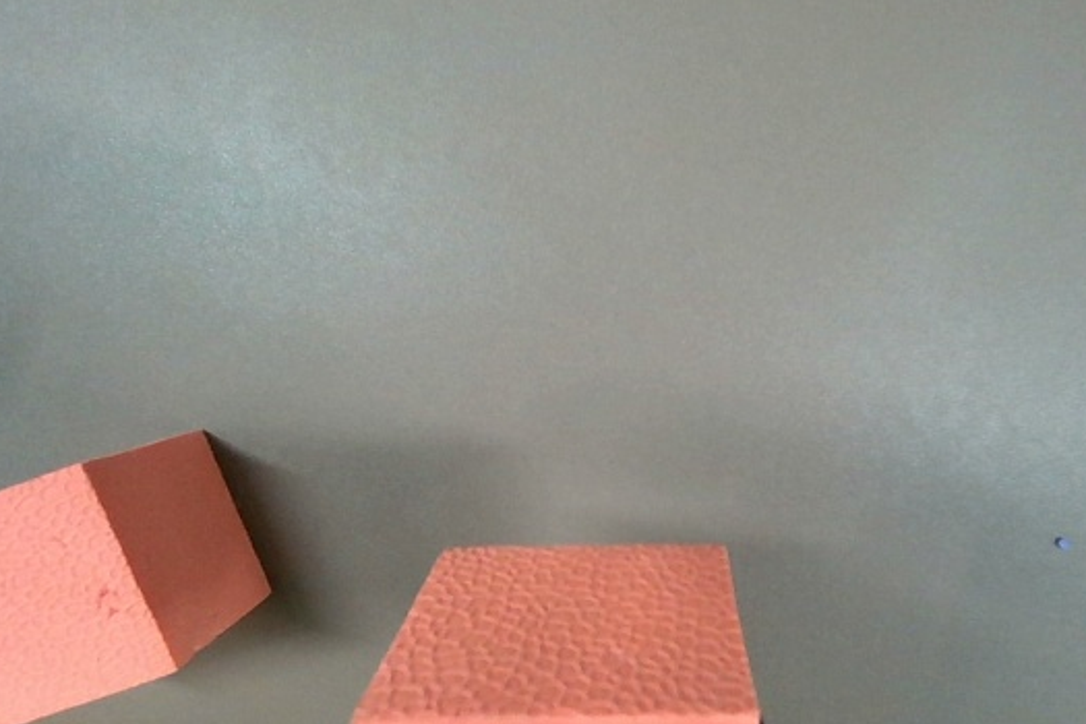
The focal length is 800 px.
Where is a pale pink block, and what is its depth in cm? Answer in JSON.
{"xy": [106, 567], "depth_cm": 20.5}
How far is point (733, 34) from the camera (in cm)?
24.8
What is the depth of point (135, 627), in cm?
20.7
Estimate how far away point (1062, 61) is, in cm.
25.3
